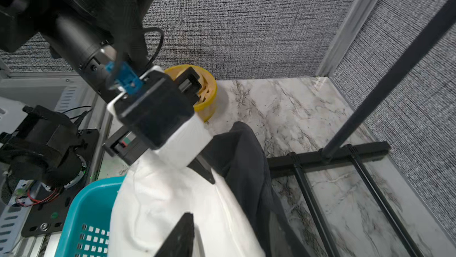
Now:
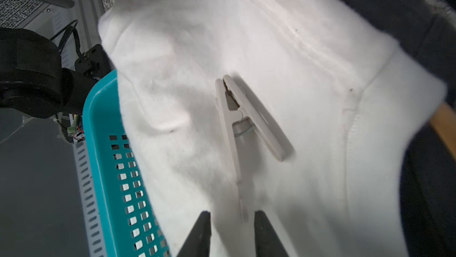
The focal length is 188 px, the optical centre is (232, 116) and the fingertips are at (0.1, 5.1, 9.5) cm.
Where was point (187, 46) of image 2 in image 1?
[178, 199]
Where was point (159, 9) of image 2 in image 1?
[171, 169]
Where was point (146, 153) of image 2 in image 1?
out of view
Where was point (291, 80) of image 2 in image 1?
[221, 248]
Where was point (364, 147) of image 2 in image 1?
out of view
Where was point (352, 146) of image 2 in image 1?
out of view
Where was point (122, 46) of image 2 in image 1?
[144, 181]
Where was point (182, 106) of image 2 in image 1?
[159, 235]
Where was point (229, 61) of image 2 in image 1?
[199, 217]
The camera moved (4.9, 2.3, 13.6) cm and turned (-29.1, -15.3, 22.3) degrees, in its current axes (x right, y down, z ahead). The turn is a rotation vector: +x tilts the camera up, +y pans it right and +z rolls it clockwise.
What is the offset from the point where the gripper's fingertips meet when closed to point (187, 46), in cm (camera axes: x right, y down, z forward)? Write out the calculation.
Same point in image 1: (178, 199)
Lens distortion: small
Without the rotation = (178, 199) rotated by (29.1, 15.3, -22.3) degrees = (246, 103)
Disparity in x = 246 - 187 = 59 px
Pixels from centre = 246 - 232 = 14 px
Depth = (focal length · move right - pixels from centre · move ahead) / disparity = (188 · 4.9 - 14 · 13.6) / 59 = (921.2 - 190.4) / 59 = 730.8 / 59 = 12.4 cm
Right of the camera ≈ -3.0 cm
Down from the camera ≈ -4.3 cm
From the fingertips = (right, down, depth) - fingertips = (-3.0, -4.3, 12.4) - (0.1, 5.1, 9.5) = (-3.1, -9.4, 2.9) cm
Between the fingers? no
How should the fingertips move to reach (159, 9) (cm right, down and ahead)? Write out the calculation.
Same point in image 1: (171, 169)
Lens distortion: small, but non-square pixels can throw off triangulation
Depth by eye ≈ 13.2 cm
Right of the camera ≈ -5.1 cm
Down from the camera ≈ -7.0 cm
From the fingertips = (right, down, depth) - fingertips = (-5.1, -7.0, 13.2) - (0.1, 5.1, 9.5) = (-5.2, -12.1, 3.7) cm
Between the fingers? no
